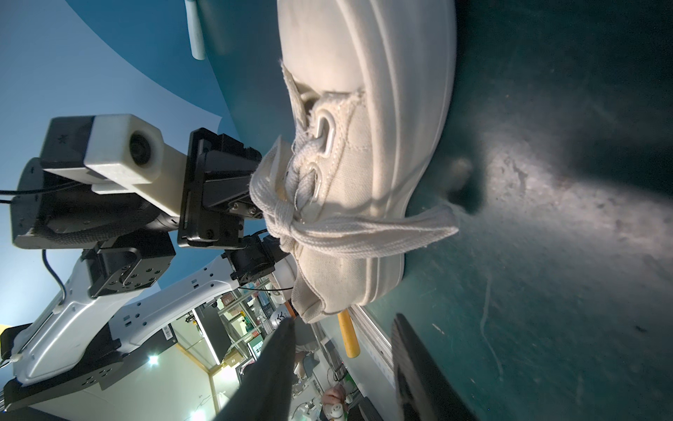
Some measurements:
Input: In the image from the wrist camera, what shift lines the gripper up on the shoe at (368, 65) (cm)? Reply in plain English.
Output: To line the gripper up with the shoe at (368, 65), it should move 1.2 cm to the right and 8.8 cm up.
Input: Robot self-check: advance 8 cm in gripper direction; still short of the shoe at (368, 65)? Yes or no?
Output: no
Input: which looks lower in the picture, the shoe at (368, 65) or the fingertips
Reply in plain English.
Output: In the picture, the fingertips appear lower than the shoe at (368, 65).
